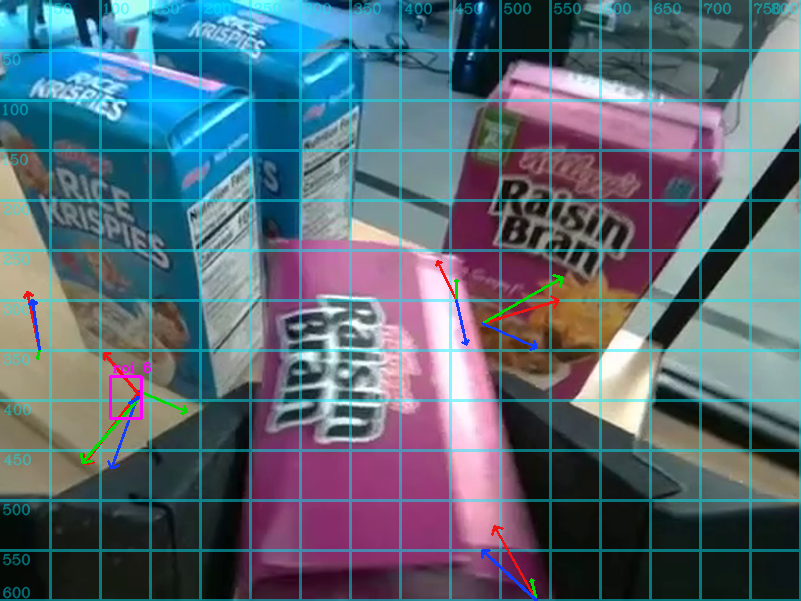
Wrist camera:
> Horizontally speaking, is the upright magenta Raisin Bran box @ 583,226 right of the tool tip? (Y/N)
Y
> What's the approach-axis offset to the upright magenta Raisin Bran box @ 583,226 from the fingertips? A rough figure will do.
~72 millimetres
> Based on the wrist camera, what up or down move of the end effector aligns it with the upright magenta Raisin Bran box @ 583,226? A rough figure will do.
Up by 18 millimetres
